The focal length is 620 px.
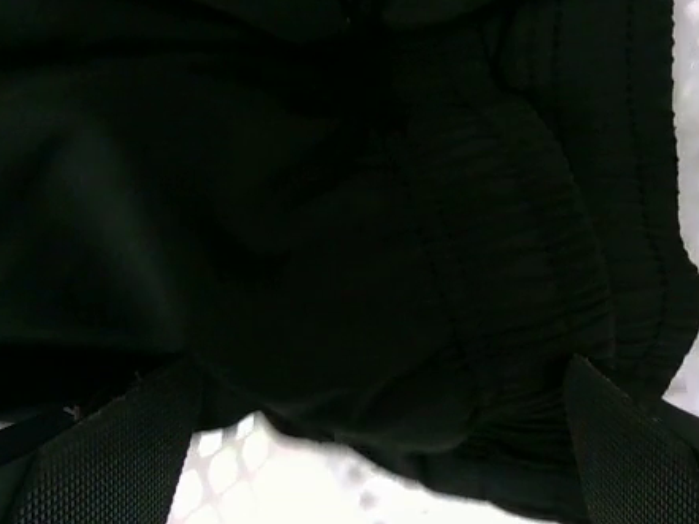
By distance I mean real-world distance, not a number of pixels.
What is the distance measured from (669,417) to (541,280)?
4.8cm

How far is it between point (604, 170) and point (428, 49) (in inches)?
2.05

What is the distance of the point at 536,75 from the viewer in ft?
0.478

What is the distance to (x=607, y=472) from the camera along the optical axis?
11.1cm

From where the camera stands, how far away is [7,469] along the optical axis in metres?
0.082

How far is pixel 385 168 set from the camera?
145mm

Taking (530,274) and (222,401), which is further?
(222,401)

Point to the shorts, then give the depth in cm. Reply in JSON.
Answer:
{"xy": [282, 195], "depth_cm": 14.3}

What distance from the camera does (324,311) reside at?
0.461 ft

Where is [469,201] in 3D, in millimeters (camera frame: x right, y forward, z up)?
(27, 140, 14)

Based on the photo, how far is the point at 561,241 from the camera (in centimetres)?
13.8

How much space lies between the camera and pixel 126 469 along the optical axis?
0.112 m

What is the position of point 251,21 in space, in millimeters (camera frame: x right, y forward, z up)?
(-23, 150, 56)

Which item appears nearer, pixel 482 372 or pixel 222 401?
pixel 482 372

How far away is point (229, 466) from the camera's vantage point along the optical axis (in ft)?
0.698

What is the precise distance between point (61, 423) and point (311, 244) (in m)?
0.063
